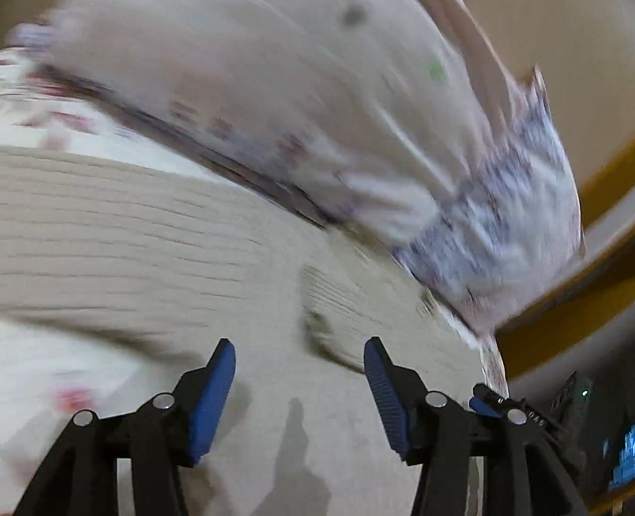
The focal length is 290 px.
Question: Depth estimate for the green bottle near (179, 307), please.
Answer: no green bottle in view

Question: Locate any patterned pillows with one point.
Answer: (302, 108)

